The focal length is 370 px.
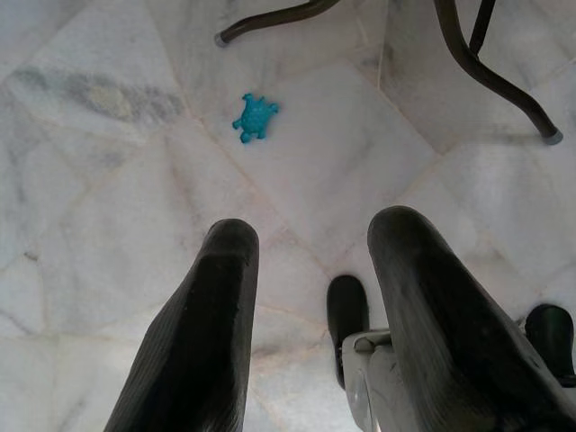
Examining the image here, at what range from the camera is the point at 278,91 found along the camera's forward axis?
0.679 m

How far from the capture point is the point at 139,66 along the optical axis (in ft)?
2.354

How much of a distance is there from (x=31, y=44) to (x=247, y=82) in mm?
492

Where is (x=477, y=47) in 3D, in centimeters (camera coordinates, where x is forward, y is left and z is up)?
(60.5, -31.6, 28.2)

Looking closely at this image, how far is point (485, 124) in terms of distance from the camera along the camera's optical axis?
2.140 ft

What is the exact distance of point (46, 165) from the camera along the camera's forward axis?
2.370ft

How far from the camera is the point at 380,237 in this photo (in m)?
0.098

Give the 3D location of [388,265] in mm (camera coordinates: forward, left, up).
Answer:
(89, -24, -13)

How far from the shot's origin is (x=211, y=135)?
68.4 cm

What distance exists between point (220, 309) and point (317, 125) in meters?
0.637

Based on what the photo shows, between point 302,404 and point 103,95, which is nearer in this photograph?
point 302,404

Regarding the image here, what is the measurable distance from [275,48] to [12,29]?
23.34 inches

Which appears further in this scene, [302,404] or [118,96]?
[118,96]

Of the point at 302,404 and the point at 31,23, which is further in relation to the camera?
the point at 31,23

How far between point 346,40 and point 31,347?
0.859 metres

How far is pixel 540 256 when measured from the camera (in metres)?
0.621

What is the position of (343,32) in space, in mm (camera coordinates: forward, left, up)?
(686, -99, 346)

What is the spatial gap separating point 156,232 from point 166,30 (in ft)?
1.337

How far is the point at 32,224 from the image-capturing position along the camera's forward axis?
718 mm

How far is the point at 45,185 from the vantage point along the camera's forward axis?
0.722 metres

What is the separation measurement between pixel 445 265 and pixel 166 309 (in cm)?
5.6
